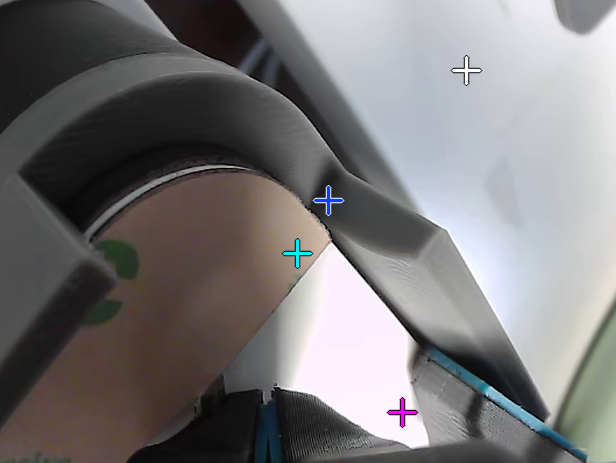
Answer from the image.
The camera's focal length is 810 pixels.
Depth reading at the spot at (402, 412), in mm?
166 mm.
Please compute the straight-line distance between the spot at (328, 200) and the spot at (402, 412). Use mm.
60 mm.
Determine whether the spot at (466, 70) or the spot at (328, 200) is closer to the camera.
The spot at (328, 200).
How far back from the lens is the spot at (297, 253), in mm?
122 mm.
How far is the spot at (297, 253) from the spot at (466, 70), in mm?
205 mm.
